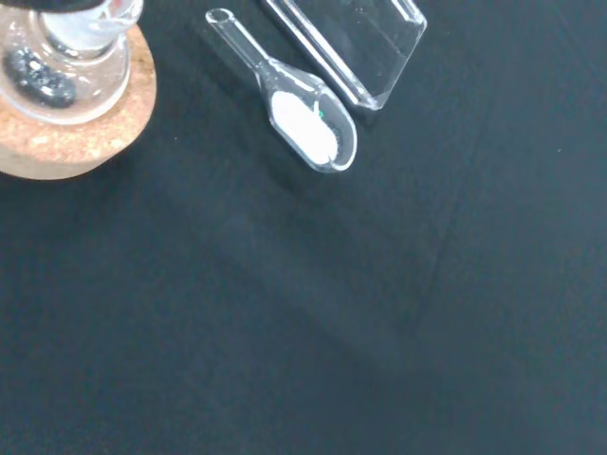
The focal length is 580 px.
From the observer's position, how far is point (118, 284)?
24.4 cm

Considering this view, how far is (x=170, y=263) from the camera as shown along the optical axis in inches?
10.27

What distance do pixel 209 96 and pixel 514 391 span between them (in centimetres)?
29.2

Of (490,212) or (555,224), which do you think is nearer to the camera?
(490,212)

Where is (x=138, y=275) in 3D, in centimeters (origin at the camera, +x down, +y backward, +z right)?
(2.0, -25.1, -7.2)

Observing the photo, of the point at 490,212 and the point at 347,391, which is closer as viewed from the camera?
the point at 347,391

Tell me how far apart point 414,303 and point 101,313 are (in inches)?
7.67

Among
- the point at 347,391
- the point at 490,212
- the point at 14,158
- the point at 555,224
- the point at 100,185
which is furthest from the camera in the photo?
the point at 555,224

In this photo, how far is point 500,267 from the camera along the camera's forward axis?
0.426 meters

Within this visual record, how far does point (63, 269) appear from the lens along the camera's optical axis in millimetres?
231

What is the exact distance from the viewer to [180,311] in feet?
0.854

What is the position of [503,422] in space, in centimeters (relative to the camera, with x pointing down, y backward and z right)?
(13.2, -39.7, 13.4)

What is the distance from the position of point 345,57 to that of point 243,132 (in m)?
0.095

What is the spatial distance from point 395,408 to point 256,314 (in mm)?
110

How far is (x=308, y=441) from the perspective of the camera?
0.293 metres

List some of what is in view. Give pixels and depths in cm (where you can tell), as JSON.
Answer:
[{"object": "flask", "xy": [57, 66], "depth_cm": 20.4}, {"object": "ring", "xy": [84, 132]}]

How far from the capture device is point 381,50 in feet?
1.230

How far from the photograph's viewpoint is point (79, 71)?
0.208 meters
